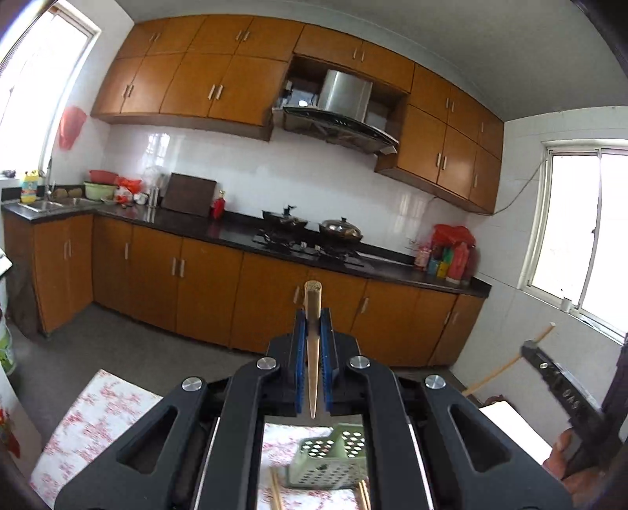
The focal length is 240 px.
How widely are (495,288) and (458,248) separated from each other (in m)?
0.482

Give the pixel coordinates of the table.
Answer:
[98, 412]

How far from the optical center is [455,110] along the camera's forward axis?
1463 millimetres

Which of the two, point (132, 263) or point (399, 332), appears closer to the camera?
point (132, 263)

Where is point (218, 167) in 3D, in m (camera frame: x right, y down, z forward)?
(-0.741, -0.684, 1.698)

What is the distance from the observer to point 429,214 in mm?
2019

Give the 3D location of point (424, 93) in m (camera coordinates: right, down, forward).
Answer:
(0.851, -1.238, 1.409)

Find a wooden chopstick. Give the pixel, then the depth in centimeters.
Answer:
(313, 353), 11.7 centimeters

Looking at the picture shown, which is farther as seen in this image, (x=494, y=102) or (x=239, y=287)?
(x=494, y=102)

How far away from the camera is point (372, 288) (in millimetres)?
1465

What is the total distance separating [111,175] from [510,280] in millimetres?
3270

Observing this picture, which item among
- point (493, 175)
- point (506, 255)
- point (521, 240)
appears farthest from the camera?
point (493, 175)

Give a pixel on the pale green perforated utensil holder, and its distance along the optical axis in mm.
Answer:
(330, 463), 228 mm

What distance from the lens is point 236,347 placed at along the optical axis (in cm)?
144.5

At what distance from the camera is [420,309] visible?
1556mm

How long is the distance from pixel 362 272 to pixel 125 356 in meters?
1.545

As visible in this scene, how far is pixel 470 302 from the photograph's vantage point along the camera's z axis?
1.625m

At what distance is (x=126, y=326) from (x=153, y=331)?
209 millimetres

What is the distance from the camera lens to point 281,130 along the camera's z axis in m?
1.704

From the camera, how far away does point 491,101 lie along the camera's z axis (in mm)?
1471
